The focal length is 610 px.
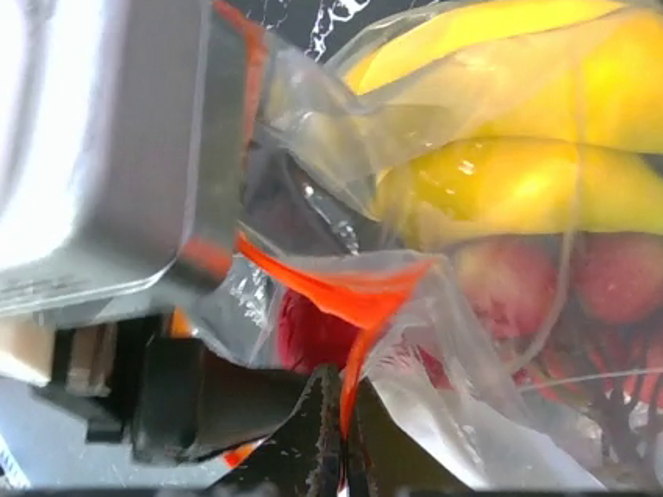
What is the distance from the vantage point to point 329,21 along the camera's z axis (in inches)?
13.55

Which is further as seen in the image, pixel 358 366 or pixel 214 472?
pixel 214 472

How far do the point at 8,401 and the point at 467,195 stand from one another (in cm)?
66.9

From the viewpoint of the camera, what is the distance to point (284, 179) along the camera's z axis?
173 mm

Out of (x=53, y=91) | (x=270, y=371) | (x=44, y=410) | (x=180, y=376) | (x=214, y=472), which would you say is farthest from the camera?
(x=44, y=410)

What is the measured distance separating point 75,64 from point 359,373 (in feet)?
0.29

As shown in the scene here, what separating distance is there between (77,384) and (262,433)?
0.05 metres

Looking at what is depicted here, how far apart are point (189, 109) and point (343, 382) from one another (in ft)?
0.23

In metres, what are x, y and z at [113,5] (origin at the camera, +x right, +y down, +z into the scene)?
(-0.023, -0.025, 0.067)

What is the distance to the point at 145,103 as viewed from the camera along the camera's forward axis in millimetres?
70

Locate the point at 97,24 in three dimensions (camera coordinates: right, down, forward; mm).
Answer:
(-24, -23, 66)

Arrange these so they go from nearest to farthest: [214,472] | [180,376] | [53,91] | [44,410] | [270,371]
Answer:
[53,91]
[180,376]
[270,371]
[214,472]
[44,410]

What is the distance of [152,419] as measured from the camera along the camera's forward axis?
0.374 feet

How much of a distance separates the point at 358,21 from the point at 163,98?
281 millimetres

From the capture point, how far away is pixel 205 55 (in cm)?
8.1

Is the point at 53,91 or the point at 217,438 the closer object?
the point at 53,91

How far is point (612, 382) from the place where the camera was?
0.23 m

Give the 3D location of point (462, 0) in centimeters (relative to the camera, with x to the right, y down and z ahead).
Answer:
(6.2, -11.6, 29.4)

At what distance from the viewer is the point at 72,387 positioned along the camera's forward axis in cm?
12.0

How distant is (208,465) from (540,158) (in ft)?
1.25

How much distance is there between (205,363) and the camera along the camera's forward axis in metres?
0.12

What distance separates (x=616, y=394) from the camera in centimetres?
23.0

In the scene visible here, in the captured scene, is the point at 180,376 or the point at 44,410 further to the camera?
the point at 44,410
